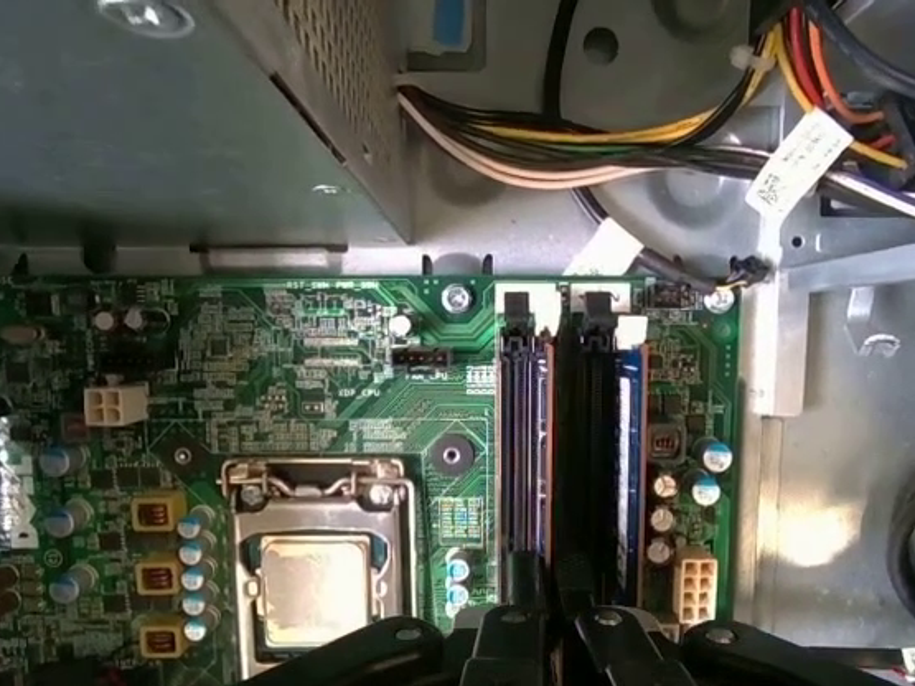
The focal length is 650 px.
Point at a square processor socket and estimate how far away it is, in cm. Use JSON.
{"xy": [315, 601], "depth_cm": 18.2}
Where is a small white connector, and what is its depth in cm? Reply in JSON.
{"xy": [117, 404], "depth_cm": 16.9}
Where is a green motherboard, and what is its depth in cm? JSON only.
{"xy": [226, 470], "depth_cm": 17.9}
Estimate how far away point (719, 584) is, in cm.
18.8
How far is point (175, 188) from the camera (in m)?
0.11
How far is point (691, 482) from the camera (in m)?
0.18
